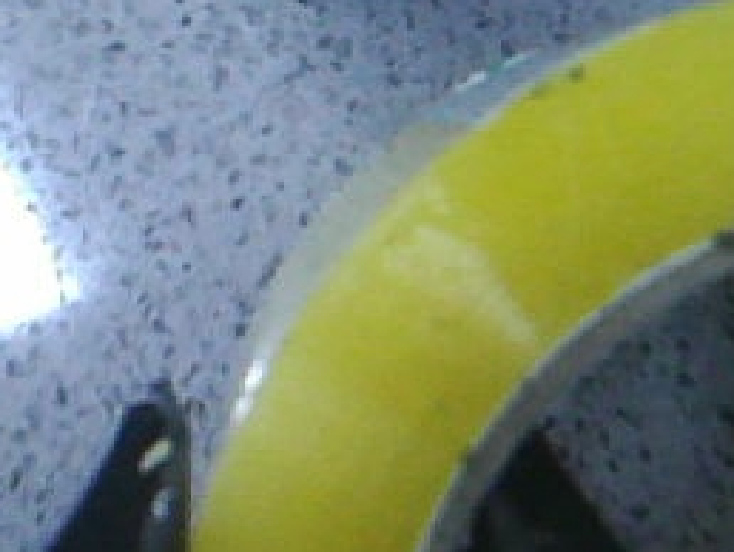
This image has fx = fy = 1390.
### Let me know the depth of point (174, 58). A rough figure will do.
187 mm

### How far into the scene is point (573, 78), counting from the camera? A rough figure will do.
89 mm

### What's the range from the camera to point (305, 354)? A rough figure will do.
89 mm

### Pick the farther one: point (598, 394) or point (302, 439).
point (598, 394)

### What depth does the camera see point (476, 203) at? A rough figure will do.
89 mm

### So how far away from us is point (493, 459) in this picture? A rough figure will do.
89 mm

